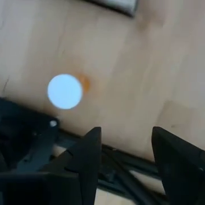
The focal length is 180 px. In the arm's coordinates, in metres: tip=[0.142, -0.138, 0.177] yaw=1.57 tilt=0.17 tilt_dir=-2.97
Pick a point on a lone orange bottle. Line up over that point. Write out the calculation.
Lone orange bottle: at (65, 91)
Going straight down, the gripper lands at: (119, 94)
Error right in the image ≈ -0.069 m
Error up in the image ≈ 0.012 m
Image right, in the arm's axes = (cos(yaw), sin(yaw)) = (cos(1.57), sin(1.57)) = (0.001, 1.000)
Image up, in the arm's axes = (-sin(yaw), cos(yaw)) = (-1.000, 0.001)
Move = error right × image right + error up × image up = -0.069 × (0.001, 1.000) + 0.012 × (-1.000, 0.001) = (-0.012, -0.069) m
Target = tip + move = (0.142, -0.138) + (-0.012, -0.069) = (0.130, -0.207) m
Distance to move = √((-0.012)² + (-0.069)²) = 0.070 m
Already lined up (within 0.02 m)? 0.070 ≥ 0.02, so no
